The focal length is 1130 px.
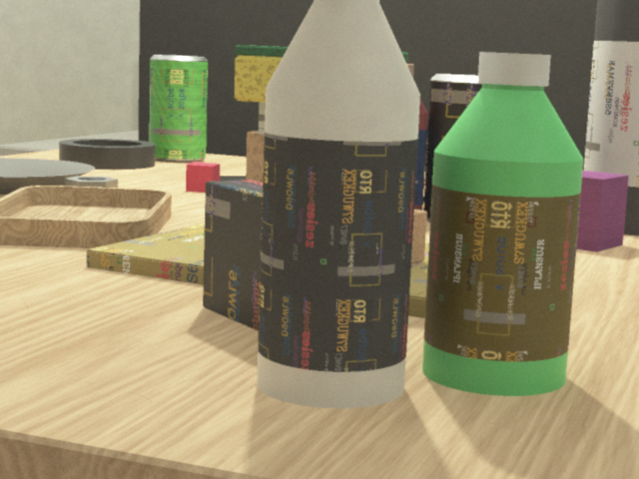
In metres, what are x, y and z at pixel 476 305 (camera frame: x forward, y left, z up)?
(0.467, -0.065, -0.028)

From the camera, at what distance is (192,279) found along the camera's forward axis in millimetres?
666

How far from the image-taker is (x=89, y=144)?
1289 millimetres

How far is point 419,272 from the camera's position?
2.187ft

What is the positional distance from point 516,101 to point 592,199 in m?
0.377

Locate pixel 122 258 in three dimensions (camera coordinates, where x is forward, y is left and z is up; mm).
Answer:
(687, 120, -12)

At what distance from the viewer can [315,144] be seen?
430 mm

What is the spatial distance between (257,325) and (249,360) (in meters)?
0.053

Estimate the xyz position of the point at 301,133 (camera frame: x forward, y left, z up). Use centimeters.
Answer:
(43.3, 0.7, 4.1)

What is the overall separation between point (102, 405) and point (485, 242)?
0.167 m

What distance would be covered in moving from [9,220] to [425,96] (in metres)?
0.787

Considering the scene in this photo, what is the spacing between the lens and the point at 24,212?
0.887 metres

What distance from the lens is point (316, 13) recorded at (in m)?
0.441

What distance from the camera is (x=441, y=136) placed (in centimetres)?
90.7

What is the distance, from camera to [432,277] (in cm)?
48.5

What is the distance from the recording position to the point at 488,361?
18.47 inches

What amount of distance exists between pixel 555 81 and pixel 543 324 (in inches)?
37.92
